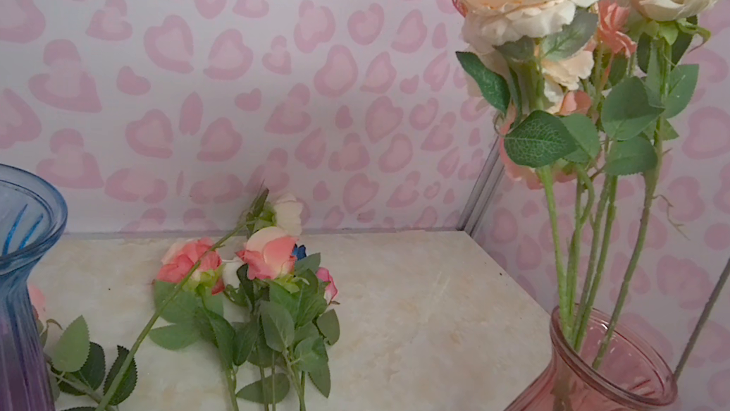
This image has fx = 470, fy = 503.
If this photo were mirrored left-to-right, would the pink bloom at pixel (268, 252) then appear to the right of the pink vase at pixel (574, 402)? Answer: yes
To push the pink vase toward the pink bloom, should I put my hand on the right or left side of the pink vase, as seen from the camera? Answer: right
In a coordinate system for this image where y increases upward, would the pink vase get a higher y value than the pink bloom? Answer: no
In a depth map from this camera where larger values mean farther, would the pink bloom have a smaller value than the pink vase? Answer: no
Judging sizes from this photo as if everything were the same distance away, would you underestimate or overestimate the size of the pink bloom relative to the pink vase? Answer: underestimate
